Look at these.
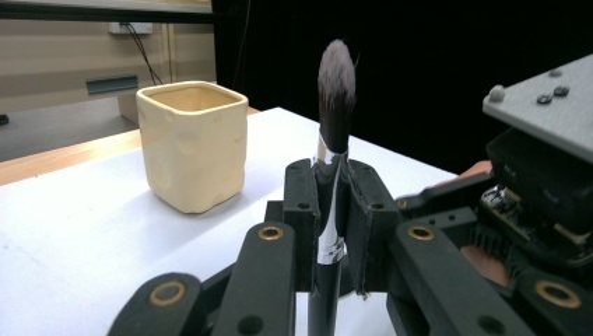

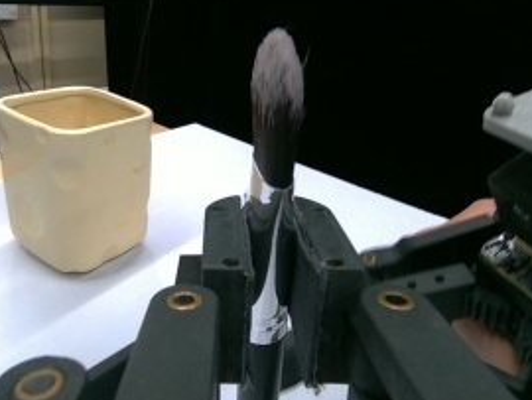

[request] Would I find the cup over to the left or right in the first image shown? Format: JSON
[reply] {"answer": "left"}
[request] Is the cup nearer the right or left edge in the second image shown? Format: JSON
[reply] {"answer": "left"}
